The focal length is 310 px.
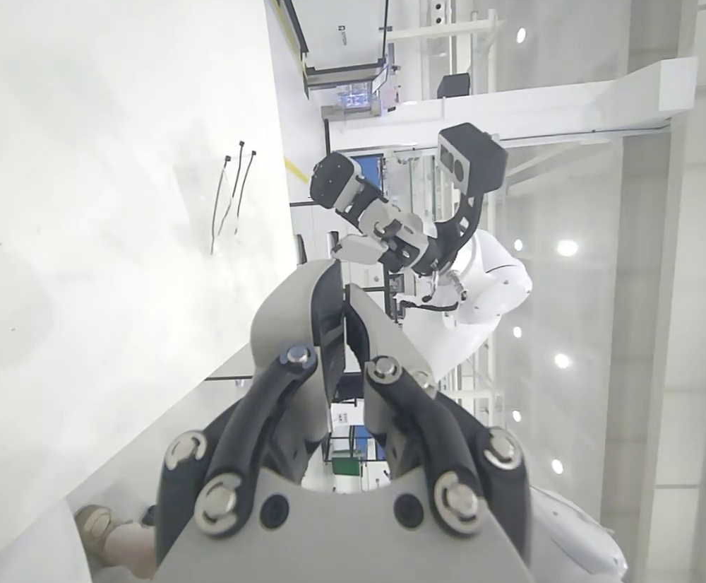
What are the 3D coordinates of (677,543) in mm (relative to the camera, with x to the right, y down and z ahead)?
(3007, 2316, 3203)

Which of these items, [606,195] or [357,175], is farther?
[606,195]

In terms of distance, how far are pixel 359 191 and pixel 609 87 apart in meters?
3.837

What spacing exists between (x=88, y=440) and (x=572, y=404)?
4.681 metres

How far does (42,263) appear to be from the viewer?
0.155 metres

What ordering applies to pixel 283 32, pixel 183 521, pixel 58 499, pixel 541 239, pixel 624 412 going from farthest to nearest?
pixel 541 239, pixel 624 412, pixel 283 32, pixel 58 499, pixel 183 521

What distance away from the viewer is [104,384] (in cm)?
19.0

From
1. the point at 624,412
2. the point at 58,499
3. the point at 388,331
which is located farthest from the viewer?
the point at 624,412

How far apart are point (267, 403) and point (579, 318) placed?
439.5 cm

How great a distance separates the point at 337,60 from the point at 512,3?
2775 millimetres

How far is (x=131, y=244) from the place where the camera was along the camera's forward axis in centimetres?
21.4

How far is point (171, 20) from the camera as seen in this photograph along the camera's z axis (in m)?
0.259

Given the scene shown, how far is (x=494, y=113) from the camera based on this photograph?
9.913 feet

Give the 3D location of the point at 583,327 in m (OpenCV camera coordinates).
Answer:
(2.537, 0.374, 3.639)

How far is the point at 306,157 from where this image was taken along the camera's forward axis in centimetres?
262.4

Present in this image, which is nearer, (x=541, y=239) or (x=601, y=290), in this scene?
(x=601, y=290)

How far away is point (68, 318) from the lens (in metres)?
0.169

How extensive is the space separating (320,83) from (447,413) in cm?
329.3

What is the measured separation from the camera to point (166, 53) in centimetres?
25.2

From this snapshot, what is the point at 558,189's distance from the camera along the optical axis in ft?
12.240

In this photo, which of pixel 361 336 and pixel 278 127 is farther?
pixel 278 127

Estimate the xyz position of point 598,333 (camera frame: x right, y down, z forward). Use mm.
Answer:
(2588, 425, 3498)

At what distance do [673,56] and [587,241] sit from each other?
1.704 meters
